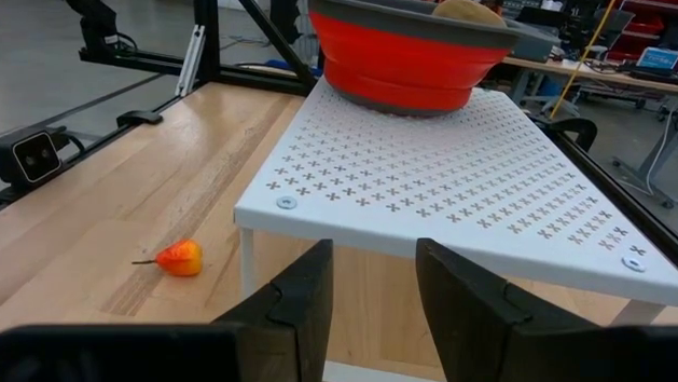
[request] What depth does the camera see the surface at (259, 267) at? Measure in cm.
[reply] ~31.2 cm.
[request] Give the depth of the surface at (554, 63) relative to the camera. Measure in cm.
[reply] ~197.6 cm.
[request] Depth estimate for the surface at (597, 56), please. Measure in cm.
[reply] ~250.1 cm.
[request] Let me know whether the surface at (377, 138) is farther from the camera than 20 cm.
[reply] Yes.
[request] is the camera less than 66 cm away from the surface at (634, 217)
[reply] Yes.
